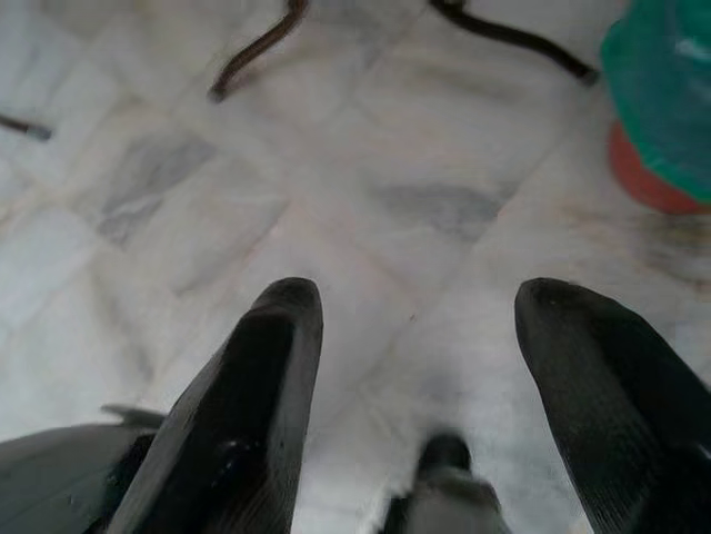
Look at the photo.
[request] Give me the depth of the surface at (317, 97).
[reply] roughly 83 centimeters
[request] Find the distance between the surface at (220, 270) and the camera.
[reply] roughly 76 centimeters
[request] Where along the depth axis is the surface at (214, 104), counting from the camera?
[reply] roughly 85 centimeters
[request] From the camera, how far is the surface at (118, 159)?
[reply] roughly 87 centimeters
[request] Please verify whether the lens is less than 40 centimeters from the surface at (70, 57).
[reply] no
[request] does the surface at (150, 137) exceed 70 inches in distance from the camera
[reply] no
